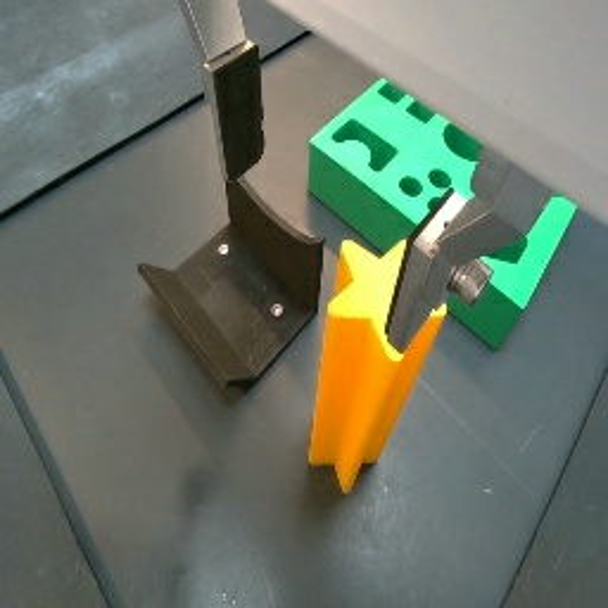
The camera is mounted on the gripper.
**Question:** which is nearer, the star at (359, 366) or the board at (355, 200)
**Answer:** The star

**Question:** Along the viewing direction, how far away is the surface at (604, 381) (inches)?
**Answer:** 12.2 in

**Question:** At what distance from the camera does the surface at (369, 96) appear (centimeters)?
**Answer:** 41.8 cm

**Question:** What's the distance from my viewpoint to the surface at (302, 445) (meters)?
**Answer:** 0.288 m

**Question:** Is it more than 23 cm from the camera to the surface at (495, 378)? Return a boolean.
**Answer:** True

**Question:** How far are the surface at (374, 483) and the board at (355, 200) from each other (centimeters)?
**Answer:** 20.2 cm

